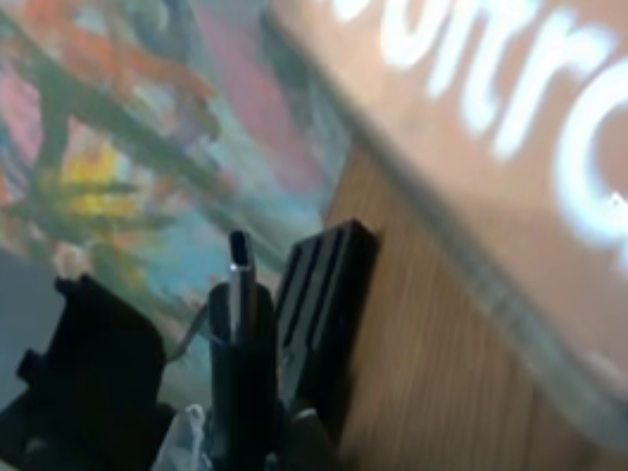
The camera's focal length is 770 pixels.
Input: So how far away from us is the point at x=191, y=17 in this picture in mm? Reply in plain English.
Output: The photo places the point at x=191, y=17 at a depth of 905 millimeters.
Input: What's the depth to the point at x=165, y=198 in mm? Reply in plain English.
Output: The camera's distance to the point at x=165, y=198 comes out to 1184 millimeters.
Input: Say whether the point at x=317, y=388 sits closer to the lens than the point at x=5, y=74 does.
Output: yep
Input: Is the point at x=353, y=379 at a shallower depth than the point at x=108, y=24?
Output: yep
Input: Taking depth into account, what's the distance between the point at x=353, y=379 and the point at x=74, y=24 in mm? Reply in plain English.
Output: As the crow flies, the point at x=353, y=379 to the point at x=74, y=24 is 701 millimeters.
